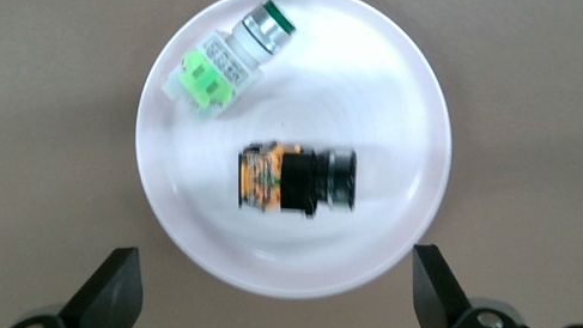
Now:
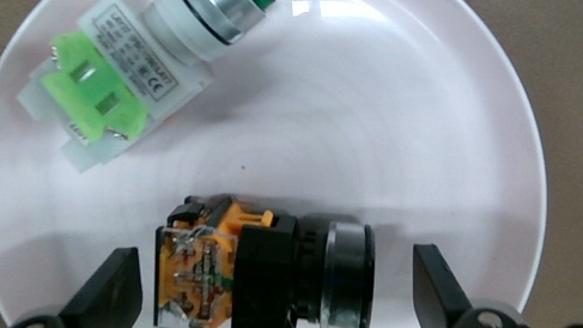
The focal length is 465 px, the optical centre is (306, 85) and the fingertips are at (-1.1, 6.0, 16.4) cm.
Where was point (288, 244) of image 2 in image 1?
[309, 161]
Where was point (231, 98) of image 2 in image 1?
[275, 84]
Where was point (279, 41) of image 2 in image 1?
[300, 52]
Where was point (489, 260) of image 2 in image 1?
[422, 170]
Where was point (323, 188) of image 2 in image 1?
[329, 134]
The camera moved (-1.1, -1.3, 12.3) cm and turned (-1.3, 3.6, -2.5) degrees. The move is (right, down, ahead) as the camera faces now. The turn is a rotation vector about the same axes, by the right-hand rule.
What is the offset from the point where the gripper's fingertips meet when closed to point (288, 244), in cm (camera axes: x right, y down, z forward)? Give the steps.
Match in image 1: (309, 161)
Lens distortion: small
With the camera's turn undone = (309, 161) rotated by (1.3, -3.6, 2.5) degrees = (277, 150)
Parallax in y = 150 − 244 = -94 px
Pixels from centre = 150 − 85 = 65 px
Depth = (focal length × move down − pixels from centre × move ahead) ÷ parallax = (465 × (-1.3) − 65 × 12.3) ÷ (-94) = (-604.5 − 799.5) ÷ (-94) = -1404 ÷ (-94) = 14.9 cm
Right of the camera = (x − centre x) × depth ÷ focal length = (288 − 306) × 14.9 ÷ 465 = -0.6 cm
Down from the camera = (y − centre y) × depth ÷ focal length = (244 − 85) × 14.9 ÷ 465 = 5.1 cm
From the fingertips = (right, down, depth) − fingertips = (-0.6, 5.1, 14.9) − (-1.1, 6.0, 16.4) = (0.5, -0.9, -1.5) cm
Between the fingers? maybe
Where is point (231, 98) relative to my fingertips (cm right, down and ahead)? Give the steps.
Match in image 1: (275, 84)
Lens distortion: small
With the camera's turn undone = (275, 84) rotated by (1.3, -3.6, 2.5) degrees = (246, 71)
Parallax in y = 71 − 98 = -27 px
Pixels from centre = 71 − 85 = -14 px
Depth = (focal length × move down − pixels from centre × move ahead) ÷ parallax = (465 × (-1.3) − (-14) × 12.3) ÷ (-27) = (-604.5 − (-172.2)) ÷ (-27) = -432.3 ÷ (-27) = 16.0 cm
Right of the camera = (x − centre x) × depth ÷ focal length = (231 − 306) × 16.0 ÷ 465 = -2.6 cm
Down from the camera = (y − centre y) × depth ÷ focal length = (98 − 85) × 16.0 ÷ 465 = 0.4 cm
From the fingertips = (right, down, depth) − fingertips = (-2.6, 0.4, 16.0) − (-1.1, 6.0, 16.4) = (-1.5, -5.6, -0.4) cm
Between the fingers? no
